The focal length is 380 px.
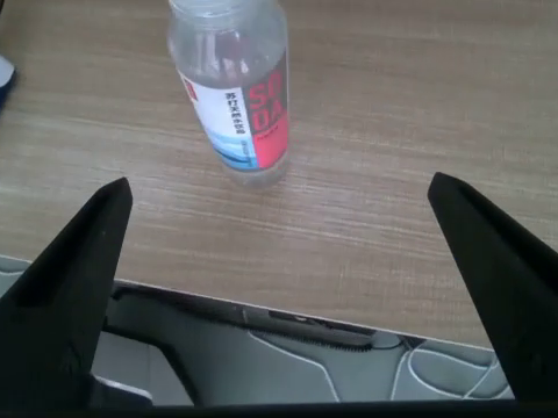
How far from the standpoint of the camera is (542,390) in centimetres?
7.7

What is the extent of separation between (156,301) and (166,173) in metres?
0.795

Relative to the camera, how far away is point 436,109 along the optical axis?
337 mm

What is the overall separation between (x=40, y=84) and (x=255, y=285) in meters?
0.286

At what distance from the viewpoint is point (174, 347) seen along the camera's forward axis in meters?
0.997

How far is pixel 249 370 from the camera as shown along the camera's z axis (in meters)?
0.988

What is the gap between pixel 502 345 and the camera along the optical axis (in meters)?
0.088

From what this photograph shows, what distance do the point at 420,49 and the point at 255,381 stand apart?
2.909ft

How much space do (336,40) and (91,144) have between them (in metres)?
0.246

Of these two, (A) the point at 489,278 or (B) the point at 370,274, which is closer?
(A) the point at 489,278

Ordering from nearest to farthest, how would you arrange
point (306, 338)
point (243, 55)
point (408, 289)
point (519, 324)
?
point (519, 324) < point (243, 55) < point (408, 289) < point (306, 338)

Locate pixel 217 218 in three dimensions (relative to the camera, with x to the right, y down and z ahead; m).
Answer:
(-0.052, 0.008, 0.313)

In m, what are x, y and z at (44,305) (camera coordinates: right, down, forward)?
(-0.047, 0.020, 0.072)

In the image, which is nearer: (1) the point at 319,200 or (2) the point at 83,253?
(2) the point at 83,253

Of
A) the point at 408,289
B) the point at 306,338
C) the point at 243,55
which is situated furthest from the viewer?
the point at 306,338

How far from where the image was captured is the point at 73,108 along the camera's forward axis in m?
0.342

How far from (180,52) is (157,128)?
0.604 feet

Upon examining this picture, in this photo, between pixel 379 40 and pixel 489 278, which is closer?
pixel 489 278

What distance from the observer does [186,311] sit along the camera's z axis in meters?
1.015

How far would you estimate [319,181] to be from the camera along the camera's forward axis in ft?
1.053

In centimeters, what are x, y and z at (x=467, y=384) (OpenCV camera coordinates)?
(46.6, 43.7, 97.5)

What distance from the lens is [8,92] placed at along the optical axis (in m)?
0.348

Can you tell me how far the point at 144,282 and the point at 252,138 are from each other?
16.0 cm
